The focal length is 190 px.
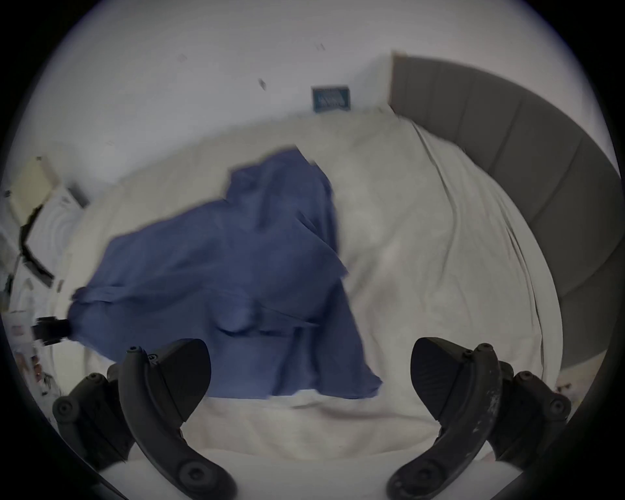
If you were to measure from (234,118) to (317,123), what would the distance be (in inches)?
18.33

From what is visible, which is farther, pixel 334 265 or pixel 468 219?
pixel 468 219

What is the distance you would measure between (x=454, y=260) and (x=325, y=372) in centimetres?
23.3

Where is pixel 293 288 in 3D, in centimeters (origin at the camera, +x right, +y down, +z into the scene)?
(-2.1, 4.2, 20.2)

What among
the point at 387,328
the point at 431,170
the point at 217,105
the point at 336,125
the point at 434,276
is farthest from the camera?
the point at 217,105

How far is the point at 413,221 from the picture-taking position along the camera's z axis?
0.860 feet

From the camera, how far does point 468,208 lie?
26.0 centimetres

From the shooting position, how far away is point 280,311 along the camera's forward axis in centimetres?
19.0

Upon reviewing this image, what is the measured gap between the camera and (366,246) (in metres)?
0.247

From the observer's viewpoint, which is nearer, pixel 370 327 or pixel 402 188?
pixel 370 327

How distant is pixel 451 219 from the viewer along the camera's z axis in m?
0.257

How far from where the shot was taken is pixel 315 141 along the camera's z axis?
444 millimetres

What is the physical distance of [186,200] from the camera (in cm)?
35.4

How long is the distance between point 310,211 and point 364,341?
18.6cm

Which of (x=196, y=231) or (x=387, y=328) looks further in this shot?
(x=196, y=231)

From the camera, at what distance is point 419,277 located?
0.218 meters

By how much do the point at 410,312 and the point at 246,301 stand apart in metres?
0.194

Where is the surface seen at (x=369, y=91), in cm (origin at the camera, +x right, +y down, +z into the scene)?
(27.7, -77.5, 65.5)

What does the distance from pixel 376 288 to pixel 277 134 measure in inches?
21.68

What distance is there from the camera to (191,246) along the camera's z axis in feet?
0.849

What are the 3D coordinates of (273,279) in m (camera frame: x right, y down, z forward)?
(-0.045, 0.033, 0.208)

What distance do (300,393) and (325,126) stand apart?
2.176ft

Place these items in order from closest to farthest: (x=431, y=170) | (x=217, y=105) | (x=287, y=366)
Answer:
(x=287, y=366), (x=431, y=170), (x=217, y=105)
